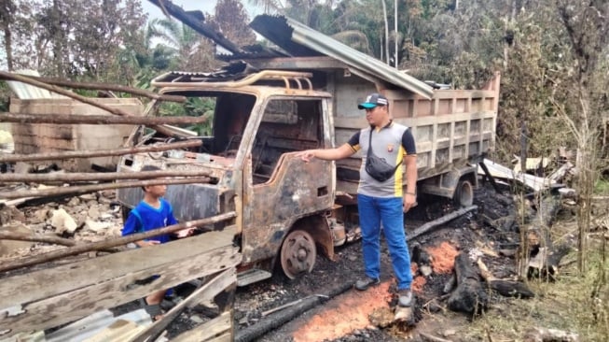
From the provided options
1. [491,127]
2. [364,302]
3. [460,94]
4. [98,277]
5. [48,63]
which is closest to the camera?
[98,277]

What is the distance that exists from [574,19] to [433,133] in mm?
3750

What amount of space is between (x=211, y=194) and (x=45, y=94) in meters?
8.67

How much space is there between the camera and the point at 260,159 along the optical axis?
5.39 m

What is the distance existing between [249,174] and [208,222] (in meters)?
1.23

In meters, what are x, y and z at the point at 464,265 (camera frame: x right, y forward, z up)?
(1.61, 4.76, -0.95)

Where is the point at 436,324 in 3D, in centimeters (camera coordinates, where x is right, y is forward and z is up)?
(112, 402, -130)

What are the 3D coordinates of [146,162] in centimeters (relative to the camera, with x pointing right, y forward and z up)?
(-141, 423, 8)

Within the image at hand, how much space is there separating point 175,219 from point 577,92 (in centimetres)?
655

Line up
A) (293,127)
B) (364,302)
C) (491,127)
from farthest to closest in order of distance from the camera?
(491,127), (293,127), (364,302)

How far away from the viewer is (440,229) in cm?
648

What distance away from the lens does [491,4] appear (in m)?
20.4

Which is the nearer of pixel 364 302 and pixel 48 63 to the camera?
pixel 364 302

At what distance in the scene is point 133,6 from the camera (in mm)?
15930

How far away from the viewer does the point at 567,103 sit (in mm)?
9695

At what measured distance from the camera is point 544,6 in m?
14.5

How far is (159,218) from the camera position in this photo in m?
3.55

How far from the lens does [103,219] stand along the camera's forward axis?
6.73 metres

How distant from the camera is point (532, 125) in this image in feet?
34.2

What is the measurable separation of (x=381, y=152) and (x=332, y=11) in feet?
68.0

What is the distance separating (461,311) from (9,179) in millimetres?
3620

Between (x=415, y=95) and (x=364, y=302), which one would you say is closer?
(x=364, y=302)
